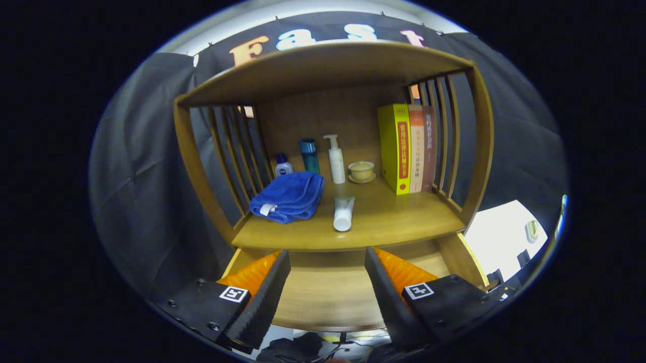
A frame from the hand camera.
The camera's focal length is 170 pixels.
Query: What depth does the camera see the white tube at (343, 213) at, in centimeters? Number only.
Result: 36.4
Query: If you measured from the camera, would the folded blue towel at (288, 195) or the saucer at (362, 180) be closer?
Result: folded blue towel
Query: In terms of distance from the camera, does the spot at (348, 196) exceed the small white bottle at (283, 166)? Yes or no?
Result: No
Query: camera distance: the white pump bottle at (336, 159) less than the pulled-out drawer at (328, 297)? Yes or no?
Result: No
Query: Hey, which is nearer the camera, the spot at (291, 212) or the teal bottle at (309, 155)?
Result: spot at (291, 212)
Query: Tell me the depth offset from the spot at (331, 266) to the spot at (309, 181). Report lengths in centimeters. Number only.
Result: 7.6
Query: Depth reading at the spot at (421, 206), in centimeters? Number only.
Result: 38.7
